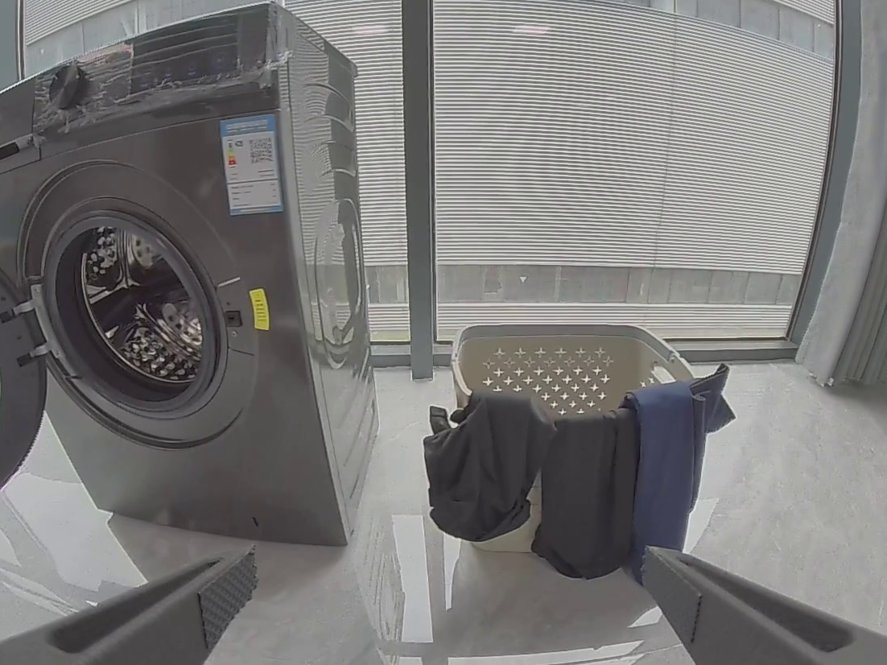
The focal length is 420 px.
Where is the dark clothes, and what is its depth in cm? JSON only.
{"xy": [535, 465], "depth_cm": 55.3}
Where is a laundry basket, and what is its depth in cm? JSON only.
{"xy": [567, 369], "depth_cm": 80.0}
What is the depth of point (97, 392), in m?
0.58
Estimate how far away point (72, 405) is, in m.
0.59
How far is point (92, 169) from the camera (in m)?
0.42
